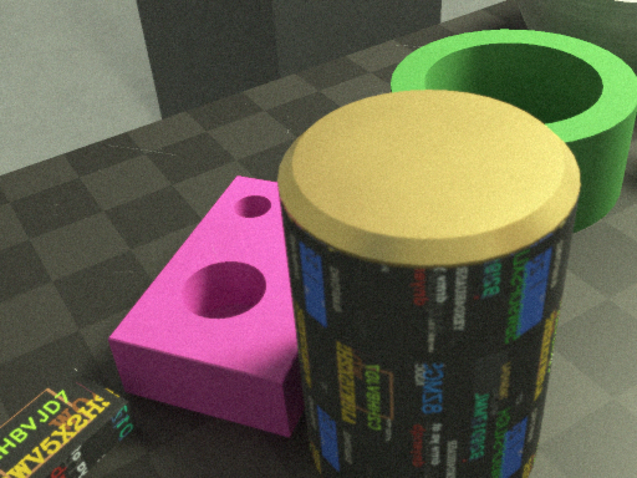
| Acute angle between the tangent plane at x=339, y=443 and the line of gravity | 0 deg |
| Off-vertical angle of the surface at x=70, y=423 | 90 deg |
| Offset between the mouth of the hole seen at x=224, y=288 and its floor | 0.022 m |
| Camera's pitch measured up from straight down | 51 deg |
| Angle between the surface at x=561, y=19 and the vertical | 7 deg |
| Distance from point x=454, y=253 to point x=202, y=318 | 0.129 m |
